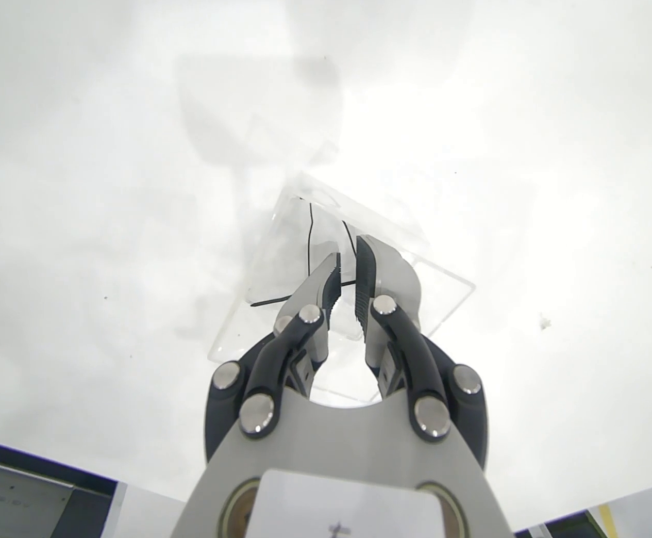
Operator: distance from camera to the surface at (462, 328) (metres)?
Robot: 0.169 metres or so.
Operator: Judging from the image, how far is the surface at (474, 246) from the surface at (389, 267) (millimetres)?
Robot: Just about 79 millimetres.
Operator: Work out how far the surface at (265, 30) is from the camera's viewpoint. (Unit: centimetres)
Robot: The depth is 9.0 centimetres.
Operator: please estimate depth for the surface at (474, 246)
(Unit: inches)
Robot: Looks like 5.4 inches.
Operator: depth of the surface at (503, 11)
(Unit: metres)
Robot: That's 0.083 metres.
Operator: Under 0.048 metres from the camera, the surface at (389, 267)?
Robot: no
